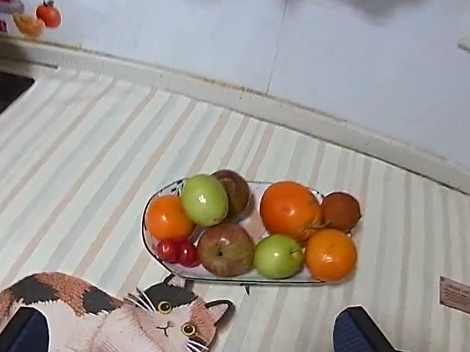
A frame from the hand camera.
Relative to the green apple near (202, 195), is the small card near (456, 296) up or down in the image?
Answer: Down
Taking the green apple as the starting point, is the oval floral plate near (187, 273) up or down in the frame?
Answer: Down
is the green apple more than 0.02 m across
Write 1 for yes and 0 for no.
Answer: 1
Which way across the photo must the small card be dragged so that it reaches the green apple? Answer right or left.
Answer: Left
